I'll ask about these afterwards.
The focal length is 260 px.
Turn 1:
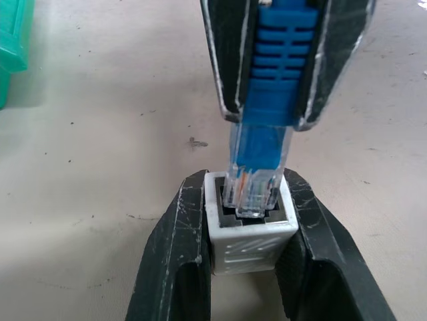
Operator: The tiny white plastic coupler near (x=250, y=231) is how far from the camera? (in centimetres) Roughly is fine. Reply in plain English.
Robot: The tiny white plastic coupler near (x=250, y=231) lies at roughly 6 cm from the camera.
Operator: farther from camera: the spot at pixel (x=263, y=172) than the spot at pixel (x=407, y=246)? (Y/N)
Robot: N
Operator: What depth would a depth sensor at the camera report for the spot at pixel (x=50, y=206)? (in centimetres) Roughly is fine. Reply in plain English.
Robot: In this image, the depth of the spot at pixel (x=50, y=206) is roughly 10 cm.
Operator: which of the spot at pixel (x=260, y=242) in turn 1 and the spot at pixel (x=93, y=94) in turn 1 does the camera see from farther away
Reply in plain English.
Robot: From the camera's viewpoint, the farther of the spot at pixel (x=260, y=242) in turn 1 and the spot at pixel (x=93, y=94) in turn 1 is the spot at pixel (x=93, y=94) in turn 1.
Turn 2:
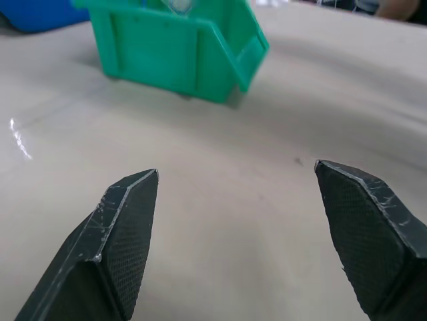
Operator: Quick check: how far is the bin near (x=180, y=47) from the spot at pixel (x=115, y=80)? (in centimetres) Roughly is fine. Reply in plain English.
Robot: The Euclidean distance from the bin near (x=180, y=47) to the spot at pixel (x=115, y=80) measures 10 cm.
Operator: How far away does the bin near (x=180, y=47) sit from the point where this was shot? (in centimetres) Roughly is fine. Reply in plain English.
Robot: The bin near (x=180, y=47) has a depth from the camera of 24 cm.
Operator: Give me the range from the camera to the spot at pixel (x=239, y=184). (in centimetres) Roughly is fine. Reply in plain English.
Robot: In this image, the depth of the spot at pixel (x=239, y=184) is roughly 19 cm.
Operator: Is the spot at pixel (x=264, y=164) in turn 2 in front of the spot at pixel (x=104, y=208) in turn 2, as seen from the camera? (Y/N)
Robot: N
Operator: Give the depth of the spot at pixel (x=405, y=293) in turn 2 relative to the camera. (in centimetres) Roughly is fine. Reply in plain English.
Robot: From where the picture was taken, the spot at pixel (x=405, y=293) in turn 2 is about 6 cm away.
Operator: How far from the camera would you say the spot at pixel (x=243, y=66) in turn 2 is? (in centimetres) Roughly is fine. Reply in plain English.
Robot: The spot at pixel (x=243, y=66) in turn 2 appears at a camera distance of 25 cm.
